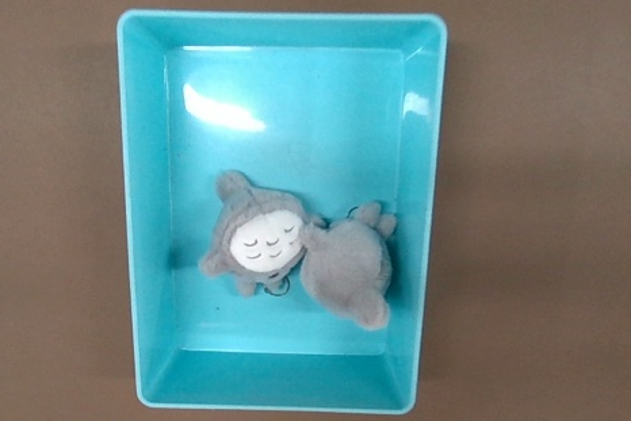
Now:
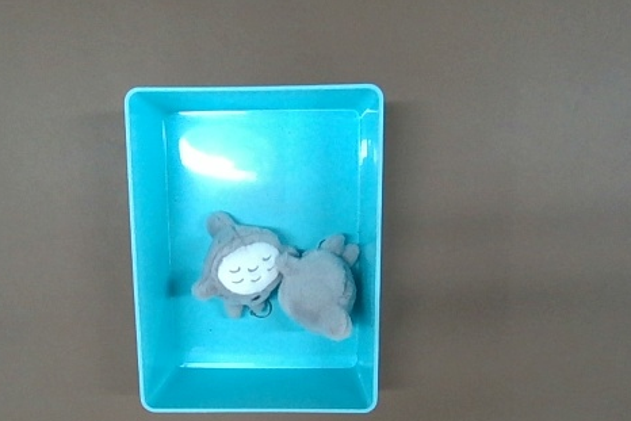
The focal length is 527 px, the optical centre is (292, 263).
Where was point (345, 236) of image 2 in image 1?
[381, 204]
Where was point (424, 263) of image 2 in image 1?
[470, 238]
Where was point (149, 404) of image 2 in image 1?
[147, 397]
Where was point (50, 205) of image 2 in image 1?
[28, 156]
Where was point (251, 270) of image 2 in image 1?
[270, 243]
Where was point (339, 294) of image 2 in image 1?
[374, 275]
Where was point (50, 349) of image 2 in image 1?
[32, 326]
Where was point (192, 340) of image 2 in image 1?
[197, 320]
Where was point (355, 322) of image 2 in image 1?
[390, 306]
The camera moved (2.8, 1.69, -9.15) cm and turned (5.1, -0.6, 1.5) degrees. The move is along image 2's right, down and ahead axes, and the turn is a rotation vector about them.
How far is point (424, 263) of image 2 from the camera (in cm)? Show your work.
In image 1: (470, 238)
Lens distortion: small
Without the rotation = (470, 238) rotated by (-5.1, 0.6, -1.5) degrees = (476, 280)
Shift in x = 476 - 424 = 52 px
Pixels from centre = 476 - 292 = 184 px
Depth = (focal length * move right - pixels from centre * move ahead) / shift = (527 * 2.8 - 184 * (-9.15)) / 52 = (1475.6 - (-1683.6)) / 52 = 3159.2 / 52 = 60.8 cm
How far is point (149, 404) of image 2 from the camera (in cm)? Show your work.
In image 1: (147, 397)
Lens distortion: small
Without the rotation = (147, 397) rotated by (-5.1, 0.6, -1.5) degrees = (153, 452)
Shift in y = 452 - 404 = 48 px
Pixels from centre = 452 - 263 = 189 px
Depth = (focal length * move down - pixels from centre * move ahead) / shift = (527 * 1.69 - 189 * (-9.15)) / 48 = (890.63 - (-1729.35)) / 48 = 2619.98 / 48 = 54.6 cm
